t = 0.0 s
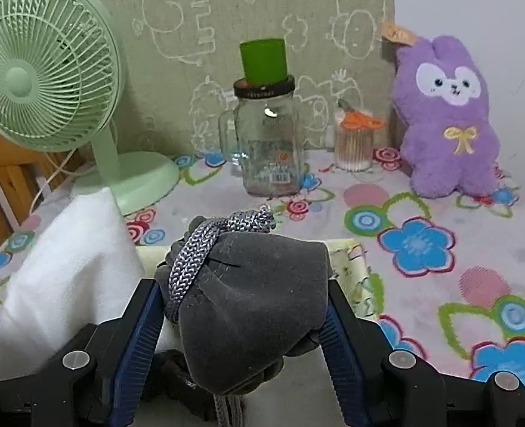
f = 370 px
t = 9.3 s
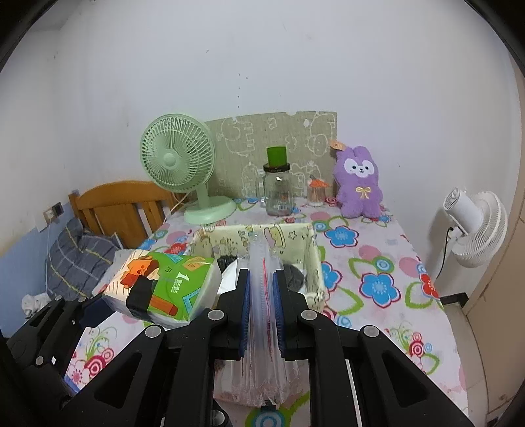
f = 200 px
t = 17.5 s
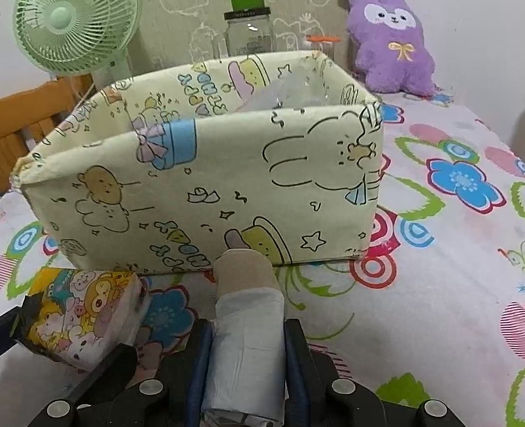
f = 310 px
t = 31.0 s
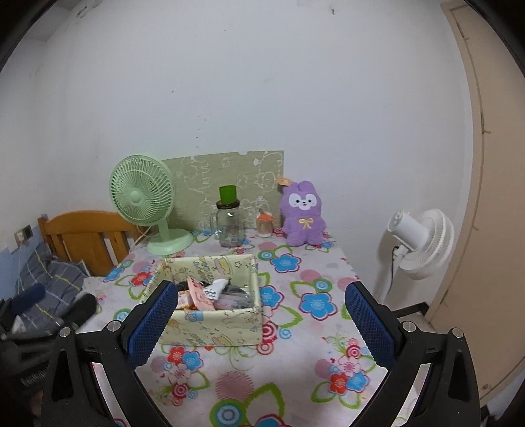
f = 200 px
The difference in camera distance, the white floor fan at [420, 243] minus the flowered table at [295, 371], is 32.1 centimeters.
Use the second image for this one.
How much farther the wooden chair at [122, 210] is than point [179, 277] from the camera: 70.2 centimeters.
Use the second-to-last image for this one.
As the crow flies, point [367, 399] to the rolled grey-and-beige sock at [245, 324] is 5.6 centimeters.
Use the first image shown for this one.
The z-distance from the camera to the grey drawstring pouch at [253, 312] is 9.9 centimeters.
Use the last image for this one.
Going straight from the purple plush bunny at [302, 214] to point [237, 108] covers 41.3 centimeters.
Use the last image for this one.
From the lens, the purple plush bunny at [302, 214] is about 61.0 centimeters away.
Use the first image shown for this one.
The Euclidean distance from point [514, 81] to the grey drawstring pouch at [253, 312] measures 58.2 centimeters.
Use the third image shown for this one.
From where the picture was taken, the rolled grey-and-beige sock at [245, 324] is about 10.9 centimeters away.
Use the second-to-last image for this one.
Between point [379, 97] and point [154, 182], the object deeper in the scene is point [379, 97].
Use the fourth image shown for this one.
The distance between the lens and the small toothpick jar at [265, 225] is 66.6 centimeters.
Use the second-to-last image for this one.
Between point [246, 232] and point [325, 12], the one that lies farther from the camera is point [325, 12].
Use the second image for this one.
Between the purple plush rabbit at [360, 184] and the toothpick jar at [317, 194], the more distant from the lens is the toothpick jar.
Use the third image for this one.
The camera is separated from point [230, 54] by 42.4 centimeters.
